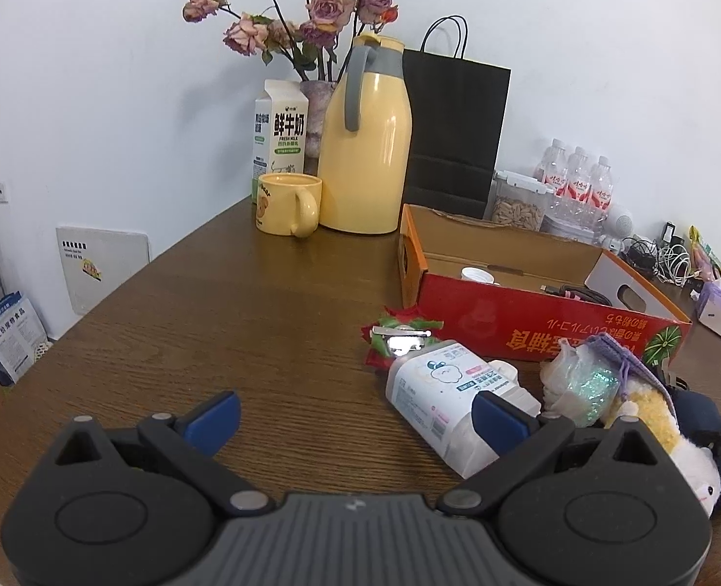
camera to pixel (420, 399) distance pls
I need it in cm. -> 20.4 cm or so.
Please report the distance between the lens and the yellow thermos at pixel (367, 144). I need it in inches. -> It's 19.2 in away.
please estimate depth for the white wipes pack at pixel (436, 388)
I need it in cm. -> Looks like 20.1 cm.
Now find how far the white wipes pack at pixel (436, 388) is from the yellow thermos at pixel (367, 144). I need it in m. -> Approximately 0.393 m.
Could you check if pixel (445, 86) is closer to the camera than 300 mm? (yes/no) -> no
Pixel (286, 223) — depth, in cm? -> Somewhere near 49.6 cm.
